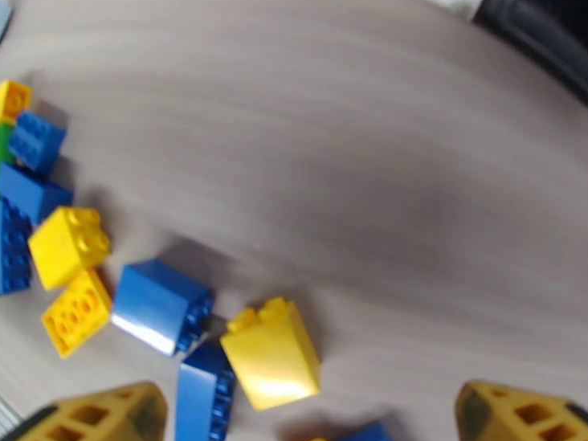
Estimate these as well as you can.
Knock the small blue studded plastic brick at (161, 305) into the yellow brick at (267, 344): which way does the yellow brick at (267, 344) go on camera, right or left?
right

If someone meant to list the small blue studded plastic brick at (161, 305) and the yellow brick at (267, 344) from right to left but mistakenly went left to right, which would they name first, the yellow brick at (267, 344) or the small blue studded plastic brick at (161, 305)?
the small blue studded plastic brick

